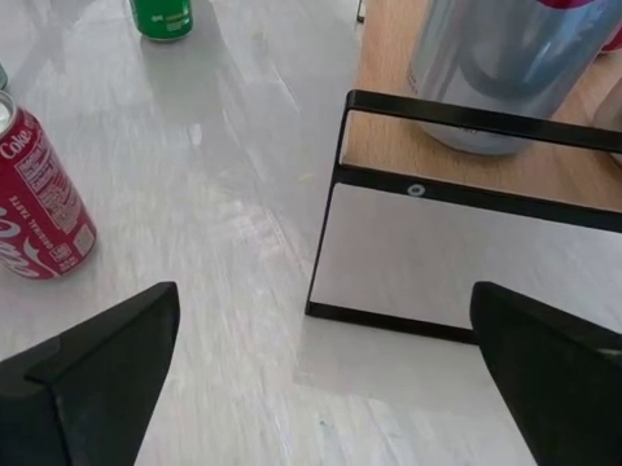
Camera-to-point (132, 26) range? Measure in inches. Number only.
19.1

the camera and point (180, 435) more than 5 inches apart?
yes

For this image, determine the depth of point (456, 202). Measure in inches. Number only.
7.3

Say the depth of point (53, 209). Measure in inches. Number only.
9.7

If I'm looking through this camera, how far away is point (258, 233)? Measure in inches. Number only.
13.0

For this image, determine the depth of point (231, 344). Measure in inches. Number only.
11.0

